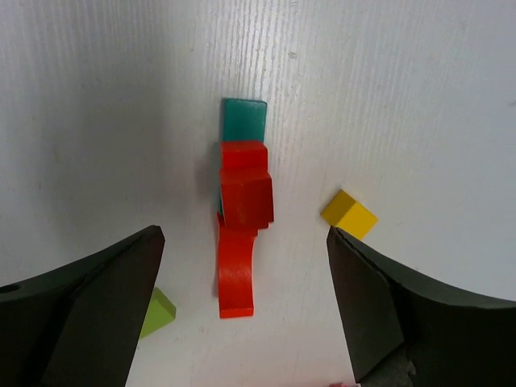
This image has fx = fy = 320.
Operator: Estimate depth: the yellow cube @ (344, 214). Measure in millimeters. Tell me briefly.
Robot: The distance between the lens and the yellow cube @ (344, 214) is 217 millimeters.
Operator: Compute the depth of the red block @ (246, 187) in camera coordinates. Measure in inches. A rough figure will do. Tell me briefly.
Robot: The estimated depth of the red block @ (246, 187) from the camera is 6 inches.
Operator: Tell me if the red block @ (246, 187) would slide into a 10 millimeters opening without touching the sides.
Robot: no
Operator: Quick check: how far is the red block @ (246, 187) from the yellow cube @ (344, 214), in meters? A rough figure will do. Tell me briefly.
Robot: The distance of the red block @ (246, 187) from the yellow cube @ (344, 214) is about 0.09 meters.
